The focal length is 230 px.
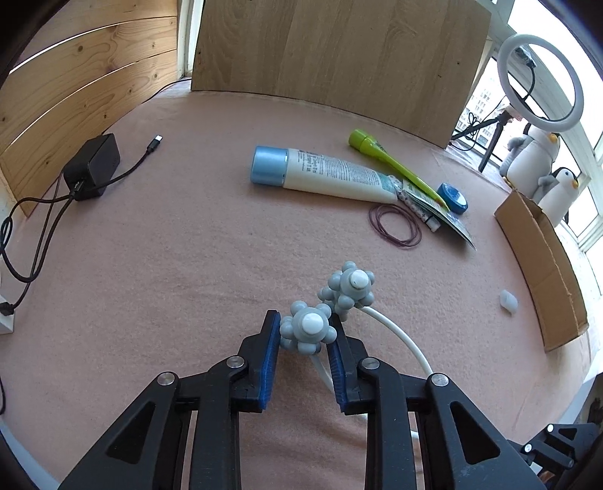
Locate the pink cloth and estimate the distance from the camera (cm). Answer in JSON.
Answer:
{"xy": [170, 245], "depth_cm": 14.8}

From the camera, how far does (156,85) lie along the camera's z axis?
29.8 cm

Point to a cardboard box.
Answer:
(543, 264)

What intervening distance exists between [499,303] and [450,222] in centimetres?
11.2

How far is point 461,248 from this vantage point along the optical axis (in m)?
0.216

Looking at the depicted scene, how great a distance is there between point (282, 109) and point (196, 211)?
0.827ft

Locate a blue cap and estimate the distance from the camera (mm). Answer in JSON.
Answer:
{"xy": [269, 166], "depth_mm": 180}

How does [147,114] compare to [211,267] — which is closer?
[211,267]

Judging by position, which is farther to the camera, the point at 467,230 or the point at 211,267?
the point at 467,230

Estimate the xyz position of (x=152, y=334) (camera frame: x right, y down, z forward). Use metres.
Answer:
(-0.090, 0.046, 0.112)

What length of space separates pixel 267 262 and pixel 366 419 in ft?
0.398

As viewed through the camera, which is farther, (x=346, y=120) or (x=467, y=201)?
(x=346, y=120)

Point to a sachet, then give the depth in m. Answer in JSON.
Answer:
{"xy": [441, 211], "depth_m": 0.207}

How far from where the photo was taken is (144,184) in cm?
17.4

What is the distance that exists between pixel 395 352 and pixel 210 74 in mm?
501

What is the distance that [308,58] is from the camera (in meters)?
0.298

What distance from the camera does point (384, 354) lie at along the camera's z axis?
0.136 meters

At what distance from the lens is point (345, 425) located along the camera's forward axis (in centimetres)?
10.7

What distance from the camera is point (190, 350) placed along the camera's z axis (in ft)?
0.374

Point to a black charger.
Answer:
(92, 166)

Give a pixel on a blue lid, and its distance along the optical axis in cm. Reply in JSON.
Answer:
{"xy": [452, 196], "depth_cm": 25.3}

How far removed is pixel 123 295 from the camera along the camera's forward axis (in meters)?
0.119

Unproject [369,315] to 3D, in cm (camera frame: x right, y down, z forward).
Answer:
(4.6, 4.0, 15.0)
